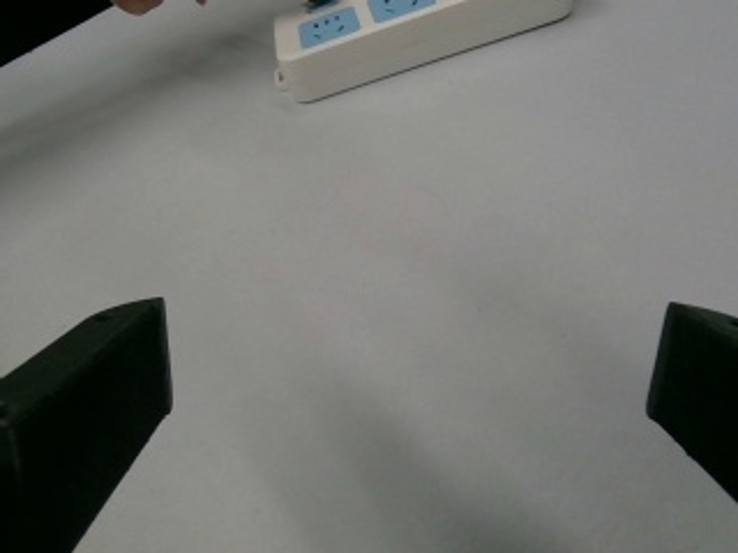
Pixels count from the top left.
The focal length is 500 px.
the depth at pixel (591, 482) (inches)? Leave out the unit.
5.5
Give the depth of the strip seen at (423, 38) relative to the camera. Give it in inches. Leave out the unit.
10.5
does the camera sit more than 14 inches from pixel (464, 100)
no
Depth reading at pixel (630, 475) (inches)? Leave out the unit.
5.4
